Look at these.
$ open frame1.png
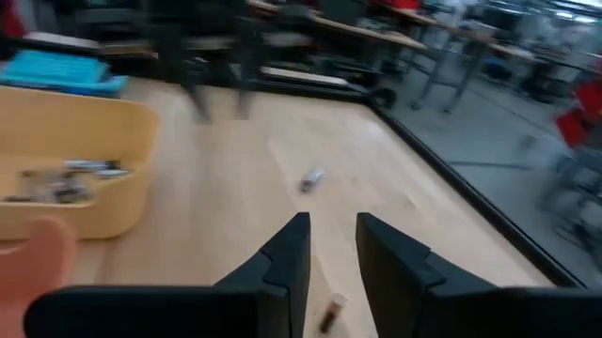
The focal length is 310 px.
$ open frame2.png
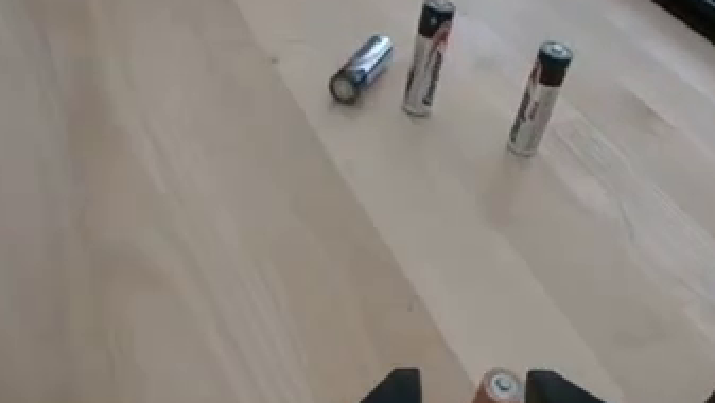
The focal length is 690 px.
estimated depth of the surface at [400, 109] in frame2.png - 31.2 cm
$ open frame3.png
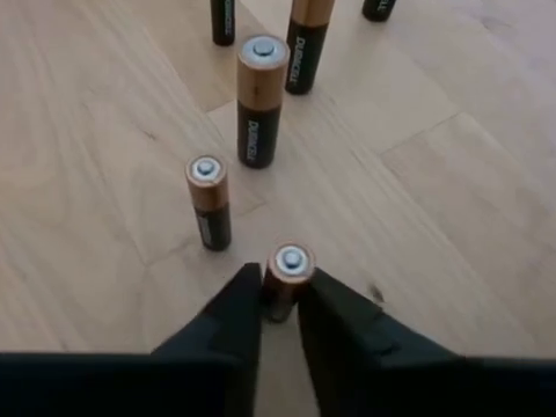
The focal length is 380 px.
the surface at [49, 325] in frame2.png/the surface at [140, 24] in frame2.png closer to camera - the surface at [49, 325] in frame2.png
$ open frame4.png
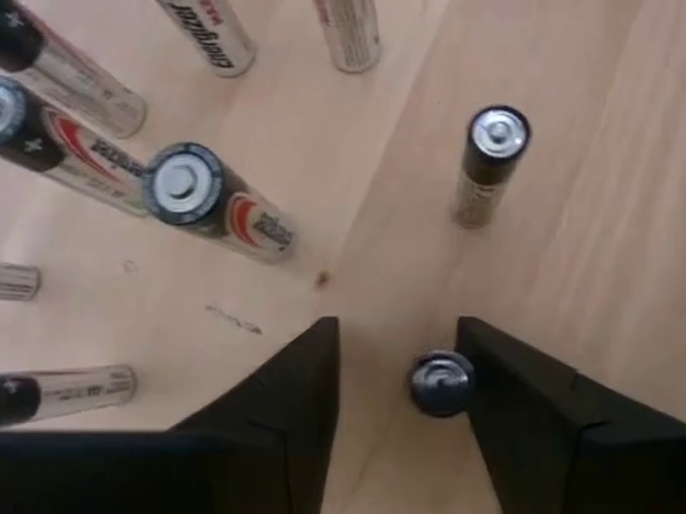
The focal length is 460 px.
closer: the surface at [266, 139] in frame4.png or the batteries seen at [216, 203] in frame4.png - the batteries seen at [216, 203] in frame4.png
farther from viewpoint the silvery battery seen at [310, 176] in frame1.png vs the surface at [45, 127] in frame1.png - the silvery battery seen at [310, 176] in frame1.png
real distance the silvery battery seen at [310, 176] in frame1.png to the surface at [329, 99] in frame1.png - 33.8 cm
